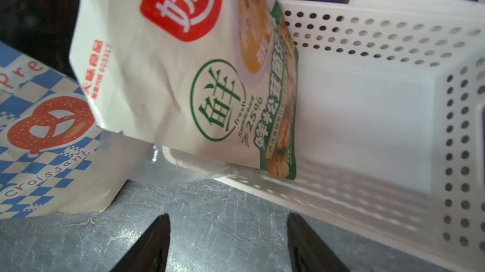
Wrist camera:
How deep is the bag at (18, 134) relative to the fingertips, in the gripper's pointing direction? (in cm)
approx. 4 cm
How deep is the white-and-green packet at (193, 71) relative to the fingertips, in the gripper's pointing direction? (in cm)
approx. 3 cm
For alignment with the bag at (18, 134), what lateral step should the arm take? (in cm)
left: 13 cm
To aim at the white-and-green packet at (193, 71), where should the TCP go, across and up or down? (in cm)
left: 2 cm and up: 7 cm
